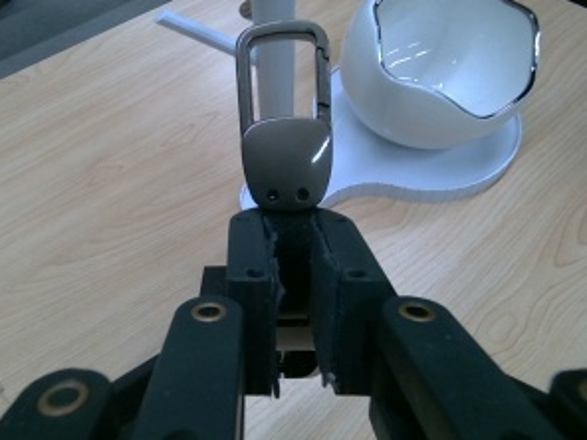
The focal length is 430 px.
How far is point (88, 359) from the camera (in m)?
0.276
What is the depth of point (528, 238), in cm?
30.3
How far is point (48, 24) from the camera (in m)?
1.548
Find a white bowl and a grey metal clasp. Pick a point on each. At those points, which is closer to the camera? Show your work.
White bowl: at (441, 44), depth: about 34.4 cm
Grey metal clasp: at (286, 143), depth: about 11.5 cm
Comparison: 11.5 < 34.4
Closer to the camera: grey metal clasp
